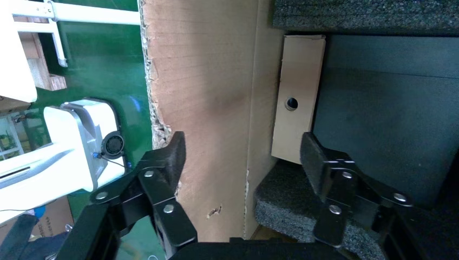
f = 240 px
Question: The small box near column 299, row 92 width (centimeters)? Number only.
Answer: 5.3

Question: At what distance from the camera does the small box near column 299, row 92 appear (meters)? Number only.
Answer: 0.316

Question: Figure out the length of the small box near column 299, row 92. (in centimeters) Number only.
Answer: 18.0

